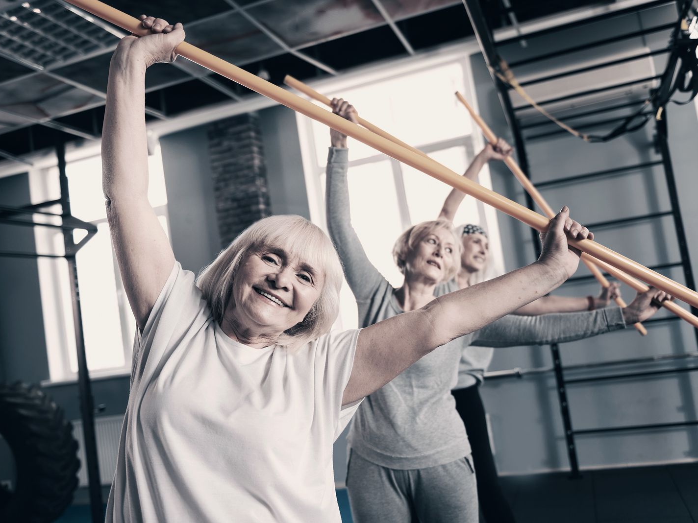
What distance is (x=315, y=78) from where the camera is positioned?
4.80m

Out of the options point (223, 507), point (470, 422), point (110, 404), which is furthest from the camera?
point (110, 404)

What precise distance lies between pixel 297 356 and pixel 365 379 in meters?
0.14

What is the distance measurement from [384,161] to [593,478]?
2.88 m

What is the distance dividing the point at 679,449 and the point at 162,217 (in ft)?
15.4

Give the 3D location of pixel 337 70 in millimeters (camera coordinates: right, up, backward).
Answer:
(-90, 1556, -4720)

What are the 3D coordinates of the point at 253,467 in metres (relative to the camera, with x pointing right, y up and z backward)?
(-0.15, -0.32, -0.90)

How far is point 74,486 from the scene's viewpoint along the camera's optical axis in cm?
423

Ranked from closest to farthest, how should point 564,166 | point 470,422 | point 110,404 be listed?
point 470,422, point 564,166, point 110,404

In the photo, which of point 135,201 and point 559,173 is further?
point 559,173

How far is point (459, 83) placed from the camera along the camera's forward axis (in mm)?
4665

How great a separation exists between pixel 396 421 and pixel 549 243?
2.61ft

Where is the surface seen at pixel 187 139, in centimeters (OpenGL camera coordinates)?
(-149, 113, -537)

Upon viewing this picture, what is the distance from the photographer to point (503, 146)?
8.73ft

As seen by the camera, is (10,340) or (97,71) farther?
(10,340)

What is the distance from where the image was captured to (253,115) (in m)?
5.07

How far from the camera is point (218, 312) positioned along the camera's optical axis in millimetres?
1122

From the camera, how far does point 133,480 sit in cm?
93

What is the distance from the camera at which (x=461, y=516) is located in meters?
1.58

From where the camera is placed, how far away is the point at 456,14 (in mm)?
4236

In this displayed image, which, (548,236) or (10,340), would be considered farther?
(10,340)

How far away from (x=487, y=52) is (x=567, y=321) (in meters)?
1.53

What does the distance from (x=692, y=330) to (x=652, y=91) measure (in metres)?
1.63
